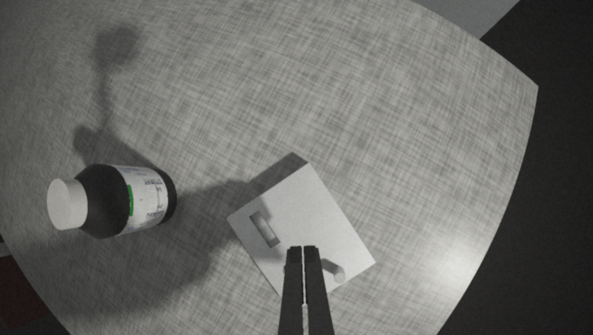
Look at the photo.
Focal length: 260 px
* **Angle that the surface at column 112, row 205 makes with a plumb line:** 31 degrees
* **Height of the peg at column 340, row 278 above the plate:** 1.4 centimetres
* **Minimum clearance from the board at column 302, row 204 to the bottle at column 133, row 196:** 5.4 centimetres
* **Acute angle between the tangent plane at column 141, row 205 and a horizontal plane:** 90 degrees
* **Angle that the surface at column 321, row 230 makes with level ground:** 0 degrees
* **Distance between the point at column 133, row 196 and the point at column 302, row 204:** 11.6 centimetres
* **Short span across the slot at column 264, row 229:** 0.9 centimetres
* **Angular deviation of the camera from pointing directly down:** 6 degrees
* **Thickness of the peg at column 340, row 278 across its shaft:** 0.8 centimetres
